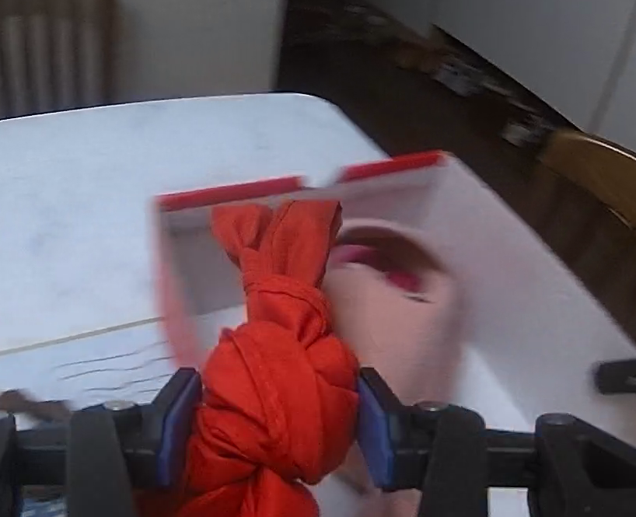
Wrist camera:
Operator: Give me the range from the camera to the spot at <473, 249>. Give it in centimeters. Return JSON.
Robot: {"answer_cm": 39.5}
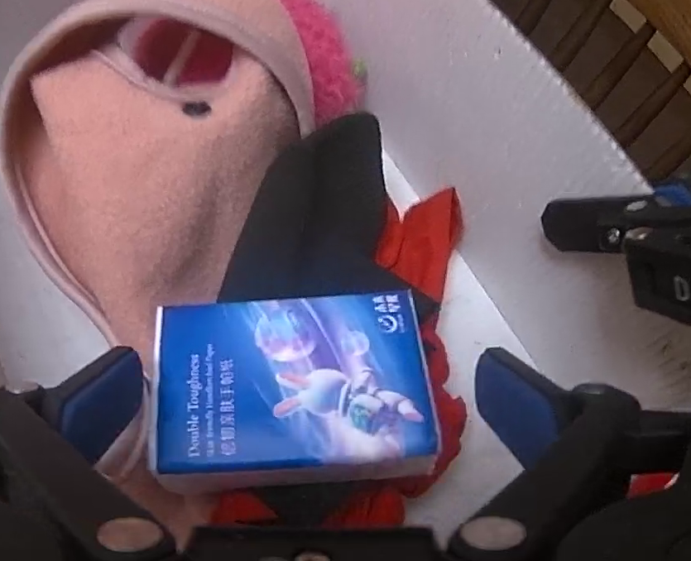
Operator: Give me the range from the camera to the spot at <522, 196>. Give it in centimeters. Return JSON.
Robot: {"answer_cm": 23.4}
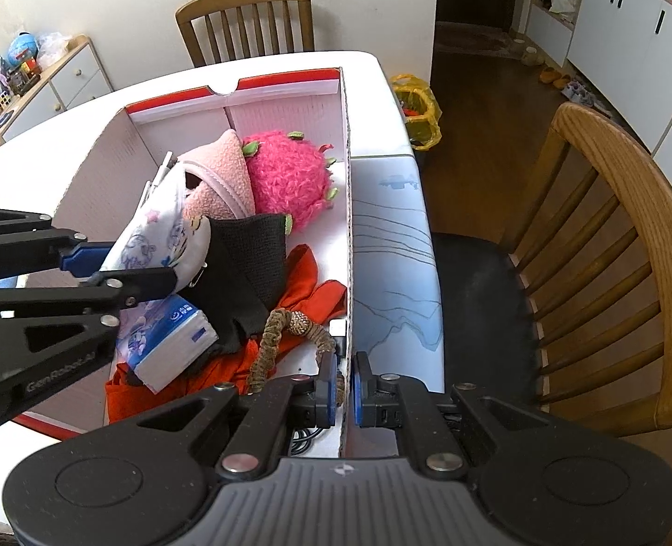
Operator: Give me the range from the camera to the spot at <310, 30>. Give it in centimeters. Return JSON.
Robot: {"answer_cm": 89.8}
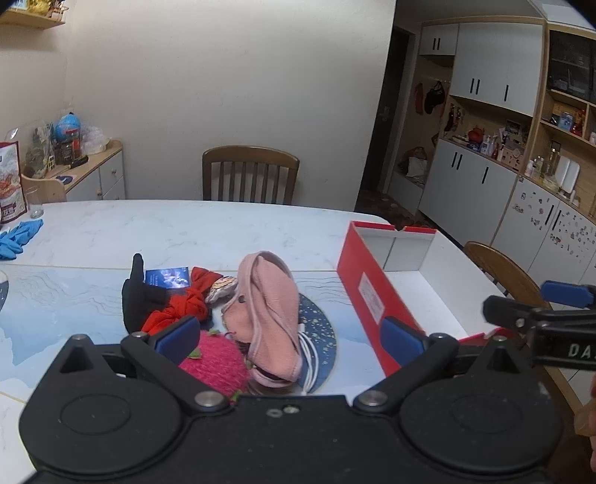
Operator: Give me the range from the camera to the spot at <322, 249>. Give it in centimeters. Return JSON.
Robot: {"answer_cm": 59.9}
